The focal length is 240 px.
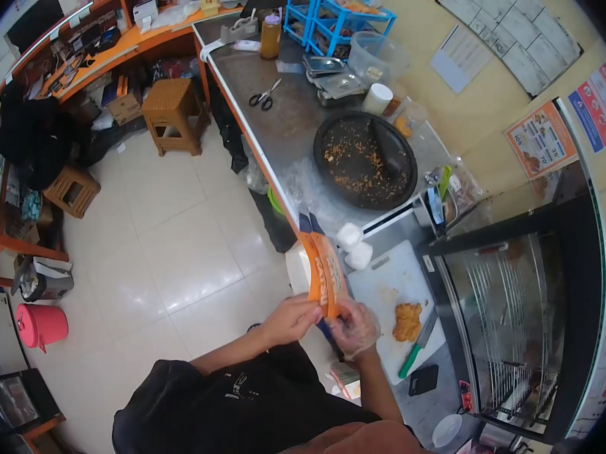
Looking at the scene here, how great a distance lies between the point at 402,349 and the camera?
65.0 cm

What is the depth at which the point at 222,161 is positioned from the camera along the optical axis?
145.0cm

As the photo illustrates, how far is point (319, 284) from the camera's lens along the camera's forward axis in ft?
1.40

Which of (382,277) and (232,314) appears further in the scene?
(232,314)

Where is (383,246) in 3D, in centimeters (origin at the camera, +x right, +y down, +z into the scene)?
(27.0, 6.4, 75.4)

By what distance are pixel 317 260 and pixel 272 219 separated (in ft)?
3.23

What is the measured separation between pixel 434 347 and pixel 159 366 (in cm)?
108.4

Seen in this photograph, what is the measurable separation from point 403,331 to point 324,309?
0.40 metres

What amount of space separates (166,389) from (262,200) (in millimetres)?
1154

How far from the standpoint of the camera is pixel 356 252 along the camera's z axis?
0.68 m

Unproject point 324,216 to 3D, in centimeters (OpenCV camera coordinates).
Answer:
(6.7, -3.3, 73.0)

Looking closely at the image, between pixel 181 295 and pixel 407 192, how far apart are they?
4.633 ft

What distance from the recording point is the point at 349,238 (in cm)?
66.7

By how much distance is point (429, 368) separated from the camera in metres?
0.65

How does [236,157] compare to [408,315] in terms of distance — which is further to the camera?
[236,157]

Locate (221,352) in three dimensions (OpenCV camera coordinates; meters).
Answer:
(-0.152, 0.239, 0.380)

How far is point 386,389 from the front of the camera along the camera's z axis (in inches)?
15.33

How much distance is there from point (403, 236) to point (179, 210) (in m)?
1.42

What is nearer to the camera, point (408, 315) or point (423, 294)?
point (408, 315)

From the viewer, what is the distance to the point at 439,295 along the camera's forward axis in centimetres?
68.0

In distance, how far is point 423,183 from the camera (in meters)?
0.83
